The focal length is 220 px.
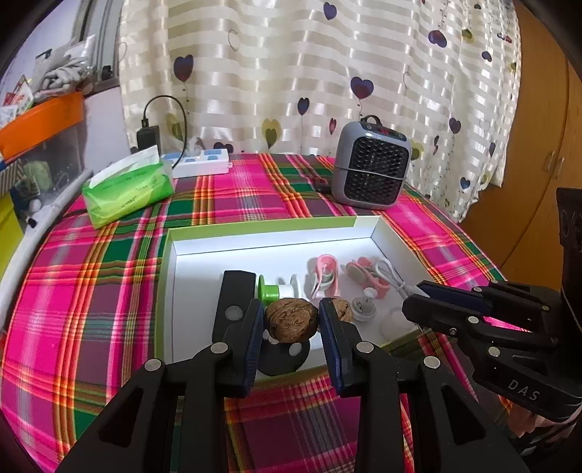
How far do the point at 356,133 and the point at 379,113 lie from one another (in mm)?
345

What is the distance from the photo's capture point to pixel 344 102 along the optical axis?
0.488 m

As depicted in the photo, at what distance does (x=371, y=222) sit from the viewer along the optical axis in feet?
0.864

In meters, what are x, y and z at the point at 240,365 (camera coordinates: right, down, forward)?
(-0.018, 0.043, 0.072)

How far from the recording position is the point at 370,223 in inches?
10.42

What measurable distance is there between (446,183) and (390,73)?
22.05 inches

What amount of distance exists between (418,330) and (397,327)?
2.0 centimetres

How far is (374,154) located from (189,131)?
1.240ft

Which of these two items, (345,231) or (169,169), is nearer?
(345,231)

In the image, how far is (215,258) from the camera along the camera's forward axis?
8.55 inches

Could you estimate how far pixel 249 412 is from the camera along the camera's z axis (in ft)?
0.391

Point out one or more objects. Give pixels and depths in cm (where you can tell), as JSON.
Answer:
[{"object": "plaid tablecloth", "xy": [91, 291]}, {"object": "walnut", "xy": [291, 320], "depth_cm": 10.8}]

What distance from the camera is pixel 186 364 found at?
0.070 metres

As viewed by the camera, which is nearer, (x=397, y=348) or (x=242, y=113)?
(x=397, y=348)

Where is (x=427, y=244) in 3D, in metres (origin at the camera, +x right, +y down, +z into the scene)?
(0.210, -0.005, 0.299)

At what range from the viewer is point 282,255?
0.771ft

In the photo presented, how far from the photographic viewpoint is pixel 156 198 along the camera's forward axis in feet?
0.872
